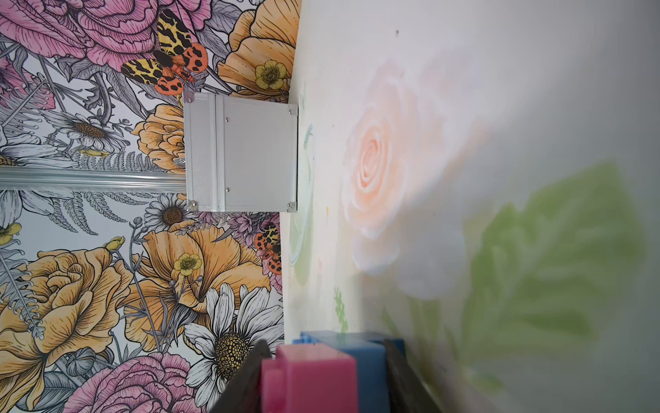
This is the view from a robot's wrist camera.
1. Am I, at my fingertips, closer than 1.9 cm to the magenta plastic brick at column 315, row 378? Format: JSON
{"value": false}
